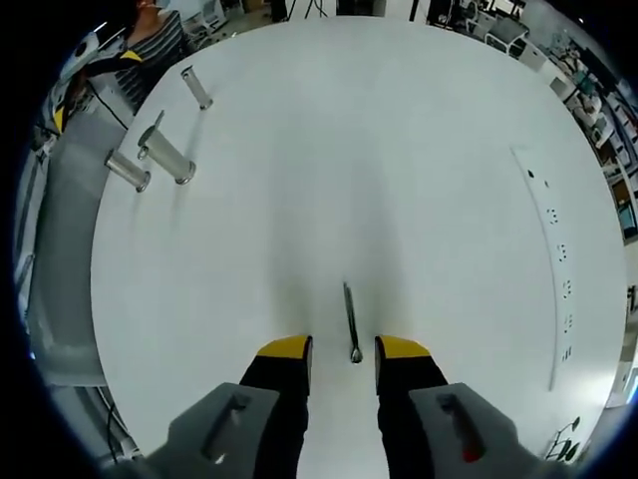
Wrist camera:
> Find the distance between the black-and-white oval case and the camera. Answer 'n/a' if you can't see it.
n/a
